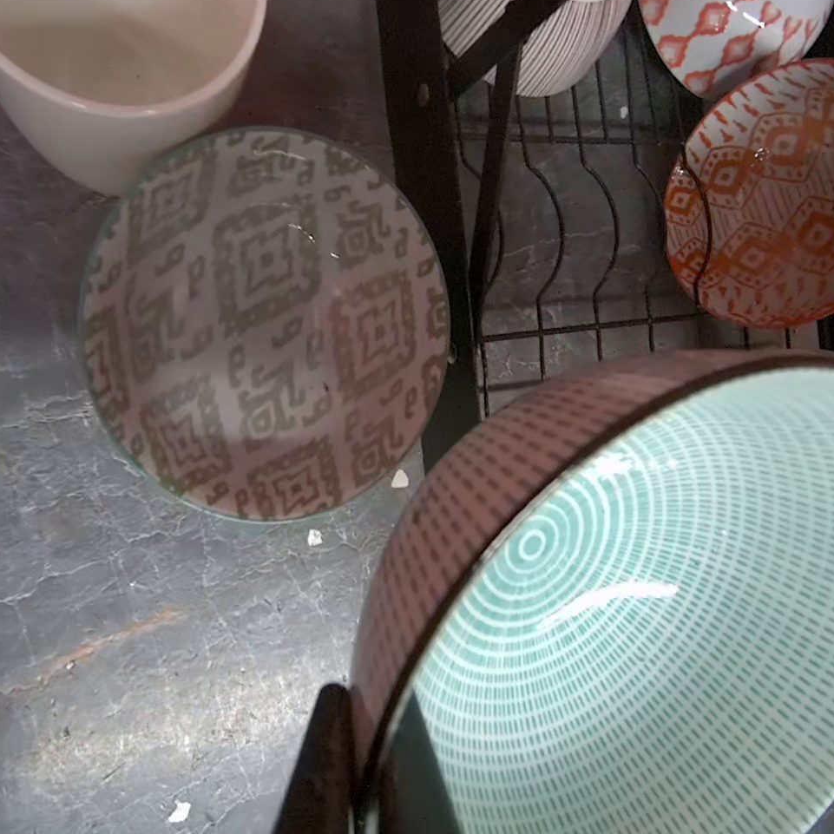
> If this photo were flipped left to right, which half would the part of the grey-patterned bowl located at column 268, row 324 appear in, right or left?
[a] right
[b] left
[a]
> If one sentence says the grey-patterned bowl located at column 268, row 324 is not left of centre and another says the grey-patterned bowl located at column 268, row 324 is not right of centre, which sentence is wrong, the second or the first?
[a] the second
[b] the first
[b]
